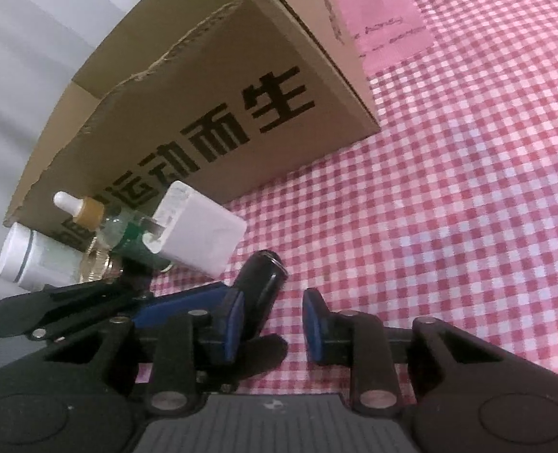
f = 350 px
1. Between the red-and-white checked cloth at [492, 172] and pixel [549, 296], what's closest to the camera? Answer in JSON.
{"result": "pixel [549, 296]"}
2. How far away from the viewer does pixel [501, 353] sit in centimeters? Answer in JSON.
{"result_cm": 6.7}
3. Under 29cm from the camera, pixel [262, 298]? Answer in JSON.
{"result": true}
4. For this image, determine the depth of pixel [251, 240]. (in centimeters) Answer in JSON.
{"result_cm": 21.1}
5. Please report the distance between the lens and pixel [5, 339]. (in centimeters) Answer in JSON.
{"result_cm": 13.0}
